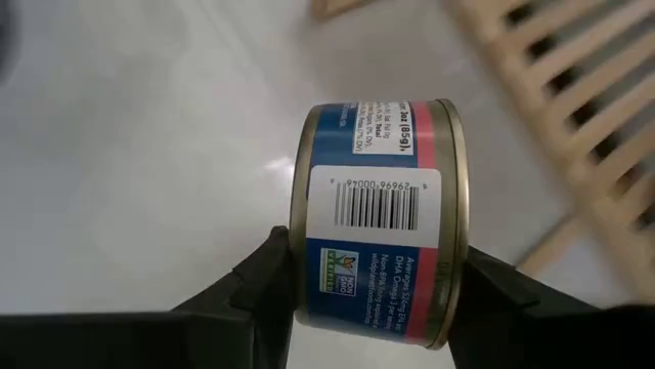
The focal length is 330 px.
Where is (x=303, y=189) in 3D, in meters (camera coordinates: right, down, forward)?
(-0.007, 0.001, 0.084)

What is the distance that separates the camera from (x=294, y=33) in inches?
14.77

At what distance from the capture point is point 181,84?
328 millimetres

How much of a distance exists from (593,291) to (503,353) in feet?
1.577

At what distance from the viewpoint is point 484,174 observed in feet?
1.344

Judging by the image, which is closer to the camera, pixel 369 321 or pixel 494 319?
pixel 494 319

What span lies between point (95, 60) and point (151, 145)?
0.097m

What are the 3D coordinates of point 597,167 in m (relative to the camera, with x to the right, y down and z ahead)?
(0.186, -0.012, 0.228)

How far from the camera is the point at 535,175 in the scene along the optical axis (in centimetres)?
43.2

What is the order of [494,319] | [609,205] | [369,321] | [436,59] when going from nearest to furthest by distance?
[494,319]
[369,321]
[609,205]
[436,59]

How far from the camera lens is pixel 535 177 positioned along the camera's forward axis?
0.431 m

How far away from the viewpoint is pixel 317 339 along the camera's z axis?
1.039ft

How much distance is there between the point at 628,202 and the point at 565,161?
0.057m

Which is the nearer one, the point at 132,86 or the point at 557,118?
the point at 557,118

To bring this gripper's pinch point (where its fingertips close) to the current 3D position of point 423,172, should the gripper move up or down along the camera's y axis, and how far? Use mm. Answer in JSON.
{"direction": "up", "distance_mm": 21}

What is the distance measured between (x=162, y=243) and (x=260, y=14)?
0.870 ft

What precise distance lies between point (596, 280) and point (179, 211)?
1.688ft

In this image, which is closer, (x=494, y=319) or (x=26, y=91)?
(x=494, y=319)

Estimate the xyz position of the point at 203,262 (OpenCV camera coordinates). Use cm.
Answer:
(-11.9, 7.2, 30.2)

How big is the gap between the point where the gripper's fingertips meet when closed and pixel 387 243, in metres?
0.031

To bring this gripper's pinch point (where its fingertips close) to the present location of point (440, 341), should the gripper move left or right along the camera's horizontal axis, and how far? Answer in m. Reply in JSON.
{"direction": "right", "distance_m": 0.019}

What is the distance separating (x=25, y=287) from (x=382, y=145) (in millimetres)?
329

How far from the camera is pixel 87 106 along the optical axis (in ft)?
0.984

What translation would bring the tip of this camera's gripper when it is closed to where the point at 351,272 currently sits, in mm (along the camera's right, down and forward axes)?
(-6, 3, -27)

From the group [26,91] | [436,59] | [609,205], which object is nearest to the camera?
[609,205]

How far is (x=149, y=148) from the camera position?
308mm

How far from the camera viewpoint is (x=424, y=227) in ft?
0.255
